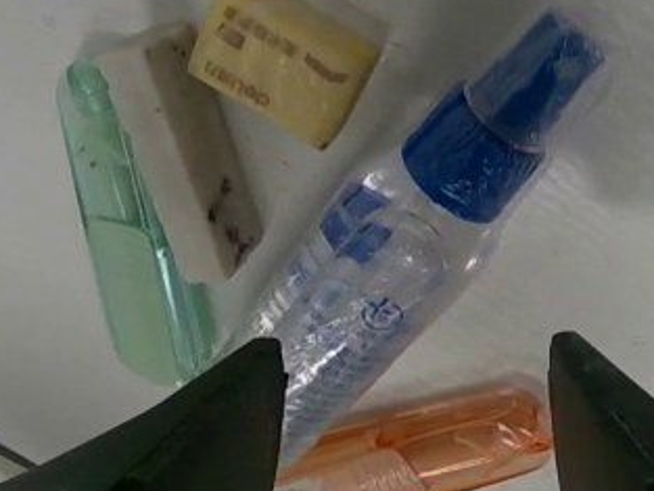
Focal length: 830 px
Distance of the yellow eraser at (281, 59) from the lens?
[A] 22.1in [B] 6.5in [C] 11.9in
[B] 6.5in
Camera-to-green case at (138, 260) range?
[A] 14.8in [B] 8.1in
[B] 8.1in
Distance of the spot at pixel (105, 180) from the lens?
[A] 3.9in [B] 5.5in [C] 7.7in
[C] 7.7in
Compute the norm of the vector from the blue cap at (471, 157) to the green case at (138, 260).
[A] 3.6in [B] 11.2in [C] 6.4in [D] 2.1in
[A] 3.6in
Is the blue cap at (471, 157) farther from the camera than the orange case at (421, 454), or is it the other way around?
[A] the blue cap [B] the orange case
[B] the orange case
distance camera the white eraser at (191, 149)
[A] 7.0in [B] 14.5in
[A] 7.0in
how much behind the spot at pixel (590, 151) is the spot at pixel (237, 260)
[A] 1.2in [B] 0.6in
[A] 1.2in
Are the camera and the spot at pixel (251, 485) more than 3.2in apart?
[A] Yes [B] No
[A] Yes
